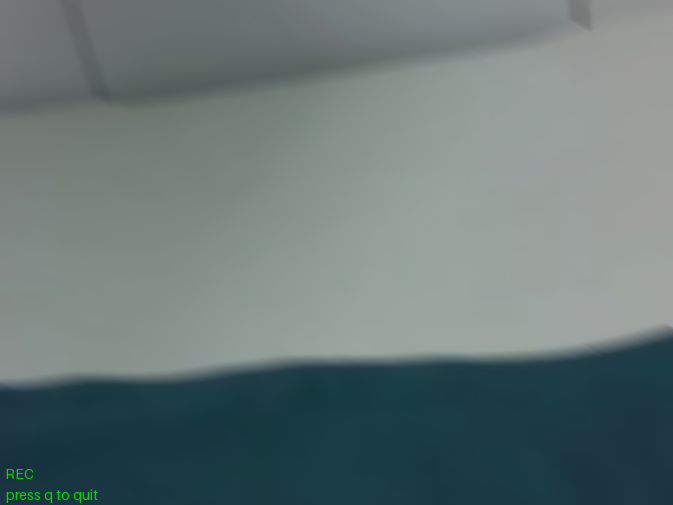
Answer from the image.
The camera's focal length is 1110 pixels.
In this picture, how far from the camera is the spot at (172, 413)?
Approximately 49.6 centimetres
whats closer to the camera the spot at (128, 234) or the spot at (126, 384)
The spot at (126, 384)
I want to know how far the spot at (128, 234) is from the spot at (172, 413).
Approximately 21.1 centimetres
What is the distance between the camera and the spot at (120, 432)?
Approximately 49.3 centimetres
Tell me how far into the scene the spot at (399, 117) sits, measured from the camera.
Approximately 75.6 centimetres
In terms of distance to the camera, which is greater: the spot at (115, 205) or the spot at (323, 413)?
The spot at (115, 205)
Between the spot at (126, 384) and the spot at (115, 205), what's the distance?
Approximately 22.7 centimetres
